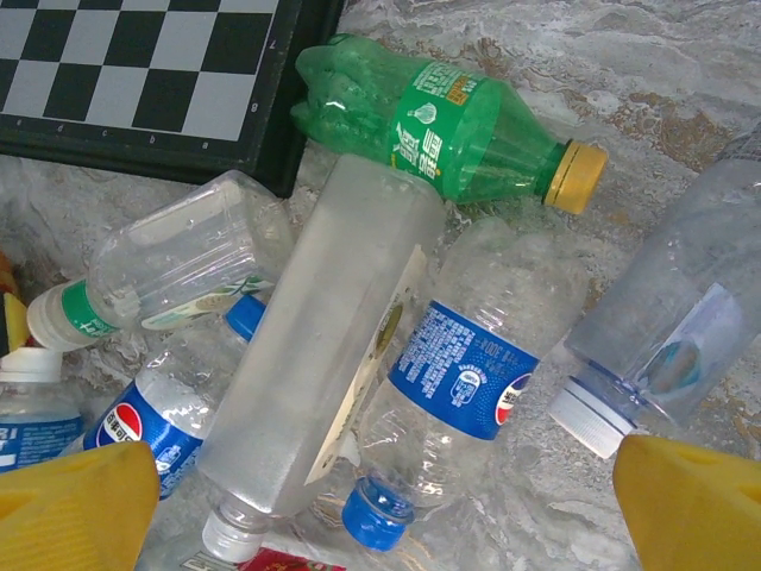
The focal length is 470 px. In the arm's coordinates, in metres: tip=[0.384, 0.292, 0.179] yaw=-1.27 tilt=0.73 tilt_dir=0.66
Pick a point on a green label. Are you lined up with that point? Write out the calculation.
Green label: pixel (80, 314)
Going straight down, the gripper lands at: (460, 427)
Gap right in the picture ≈ -0.215 m
Gap up in the picture ≈ 0.060 m
Picture right, in the arm's axes = (cos(yaw), sin(yaw)) = (cos(-1.27), sin(-1.27)) = (0.296, -0.955)
Picture up, in the arm's axes = (-sin(yaw), cos(yaw)) = (0.955, 0.296)
Move = gap right × picture right + gap up × picture up = -0.215 × (0.296, -0.955) + 0.060 × (0.955, 0.296) = (-0.006, 0.223) m
Target = tip + move = (0.384, 0.292) + (-0.006, 0.223) = (0.378, 0.515) m
Distance to move = √((-0.006)² + 0.223²) = 0.223 m
Lined up (within 0.02 m)? 0.223 ≥ 0.02, so no
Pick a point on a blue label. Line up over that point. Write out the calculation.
Blue label: pixel (458, 371)
Going straight down, the gripper lands at: (460, 427)
Gap right in the picture ≈ 0.002 m
Gap up in the picture ≈ 0.022 m
Picture right, in the arm's axes = (cos(yaw), sin(yaw)) = (cos(-1.27), sin(-1.27)) = (0.296, -0.955)
Picture up, in the arm's axes = (-sin(yaw), cos(yaw)) = (0.955, 0.296)
Move = gap right × picture right + gap up × picture up = 0.002 × (0.296, -0.955) + 0.022 × (0.955, 0.296) = (0.022, 0.005) m
Target = tip + move = (0.384, 0.292) + (0.022, 0.005) = (0.406, 0.297) m
Distance to move = √(0.022² + 0.005²) = 0.023 m
Already lined up (within 0.02 m)? 0.023 ≥ 0.02, so no
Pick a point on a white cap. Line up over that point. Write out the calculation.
White cap: pixel (596, 425)
Going straight down, the gripper lands at: (460, 427)
Gap right in the picture ≈ 0.053 m
Gap up in the picture ≈ 0.000 m
Picture right, in the arm's axes = (cos(yaw), sin(yaw)) = (cos(-1.27), sin(-1.27)) = (0.296, -0.955)
Picture up, in the arm's axes = (-sin(yaw), cos(yaw)) = (0.955, 0.296)
Move = gap right × picture right + gap up × picture up = 0.053 × (0.296, -0.955) + 0.000 × (0.955, 0.296) = (0.016, -0.051) m
Target = tip + move = (0.384, 0.292) + (0.016, -0.051) = (0.400, 0.241) m
Distance to move = √(0.016² + (-0.051)²) = 0.053 m
Already lined up (within 0.02 m)? 0.053 ≥ 0.02, so no
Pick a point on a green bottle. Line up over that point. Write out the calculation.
Green bottle: pixel (445, 124)
Going straight down, the gripper lands at: (460, 427)
Gap right in the picture ≈ 0.003 m
Gap up in the picture ≈ 0.130 m
Picture right, in the arm's axes = (cos(yaw), sin(yaw)) = (cos(-1.27), sin(-1.27)) = (0.296, -0.955)
Picture up, in the arm's axes = (-sin(yaw), cos(yaw)) = (0.955, 0.296)
Move = gap right × picture right + gap up × picture up = 0.003 × (0.296, -0.955) + 0.130 × (0.955, 0.296) = (0.125, 0.036) m
Target = tip + move = (0.384, 0.292) + (0.125, 0.036) = (0.509, 0.328) m
Distance to move = √(0.125² + 0.036²) = 0.130 m
Already lined up (within 0.02 m)? 0.130 ≥ 0.02, so no
